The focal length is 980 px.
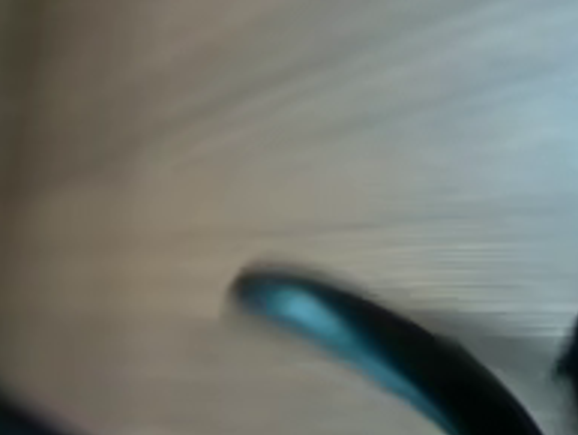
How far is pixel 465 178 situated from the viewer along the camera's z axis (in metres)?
0.443

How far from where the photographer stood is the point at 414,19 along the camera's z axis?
48.5 centimetres

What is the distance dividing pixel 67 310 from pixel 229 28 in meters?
0.307

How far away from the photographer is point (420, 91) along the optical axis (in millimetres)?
476

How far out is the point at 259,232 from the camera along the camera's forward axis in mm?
603

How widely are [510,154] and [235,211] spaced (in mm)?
245

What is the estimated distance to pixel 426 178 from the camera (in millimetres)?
468

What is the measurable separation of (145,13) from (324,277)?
1.067ft

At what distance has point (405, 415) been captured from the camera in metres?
0.470

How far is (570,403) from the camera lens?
375 millimetres

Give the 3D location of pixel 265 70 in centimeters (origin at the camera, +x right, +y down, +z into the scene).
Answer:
(-1.2, -9.0, 61.1)

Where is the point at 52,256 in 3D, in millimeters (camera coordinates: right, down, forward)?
(-188, 30, 896)

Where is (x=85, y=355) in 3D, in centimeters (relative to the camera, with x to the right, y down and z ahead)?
(-14.6, 10.3, 81.3)

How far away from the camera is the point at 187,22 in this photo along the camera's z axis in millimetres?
707

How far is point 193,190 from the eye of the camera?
2.234ft

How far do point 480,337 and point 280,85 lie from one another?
227 mm

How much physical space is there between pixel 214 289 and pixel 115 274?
15.3cm
